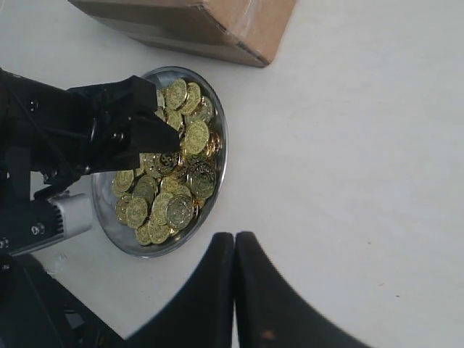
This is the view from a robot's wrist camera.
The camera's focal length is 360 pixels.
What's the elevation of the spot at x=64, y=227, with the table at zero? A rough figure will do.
about 14 centimetres
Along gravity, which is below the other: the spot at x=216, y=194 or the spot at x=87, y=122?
the spot at x=216, y=194
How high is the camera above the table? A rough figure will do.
about 27 centimetres
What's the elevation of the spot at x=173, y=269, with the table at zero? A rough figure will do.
about 0 centimetres
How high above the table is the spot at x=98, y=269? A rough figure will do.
about 0 centimetres
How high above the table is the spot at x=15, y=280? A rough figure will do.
about 2 centimetres
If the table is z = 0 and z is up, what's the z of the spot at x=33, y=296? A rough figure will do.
about 2 centimetres
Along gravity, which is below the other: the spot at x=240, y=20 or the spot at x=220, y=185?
the spot at x=220, y=185
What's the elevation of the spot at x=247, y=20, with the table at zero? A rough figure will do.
about 6 centimetres
